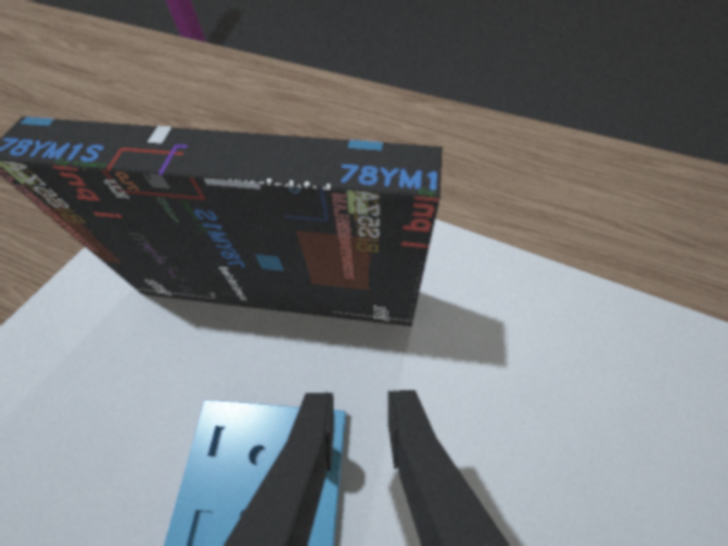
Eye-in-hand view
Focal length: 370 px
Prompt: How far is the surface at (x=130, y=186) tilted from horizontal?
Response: 90°

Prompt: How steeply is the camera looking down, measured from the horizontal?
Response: 59°

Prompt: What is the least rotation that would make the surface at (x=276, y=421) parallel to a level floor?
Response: 0°

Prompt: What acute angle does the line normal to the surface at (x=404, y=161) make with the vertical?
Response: 0°

